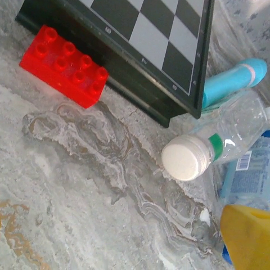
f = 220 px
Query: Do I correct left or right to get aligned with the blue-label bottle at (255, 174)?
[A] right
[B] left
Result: A
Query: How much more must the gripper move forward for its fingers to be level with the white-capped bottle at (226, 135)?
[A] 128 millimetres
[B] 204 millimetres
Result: A
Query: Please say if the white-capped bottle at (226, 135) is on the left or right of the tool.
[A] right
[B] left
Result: A
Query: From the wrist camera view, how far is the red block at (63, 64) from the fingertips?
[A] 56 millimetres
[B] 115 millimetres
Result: B
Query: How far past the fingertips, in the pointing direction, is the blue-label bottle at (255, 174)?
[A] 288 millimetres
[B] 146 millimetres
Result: B
